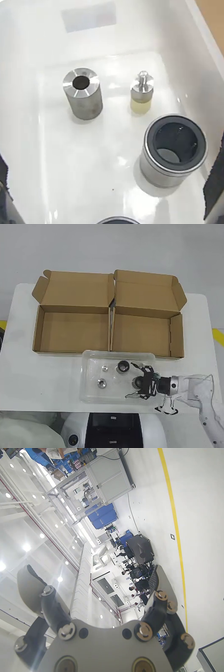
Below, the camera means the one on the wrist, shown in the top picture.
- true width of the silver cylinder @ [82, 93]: 3.4 cm.
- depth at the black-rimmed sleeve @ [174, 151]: 24.9 cm.
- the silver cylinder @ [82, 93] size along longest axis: 5.8 cm.
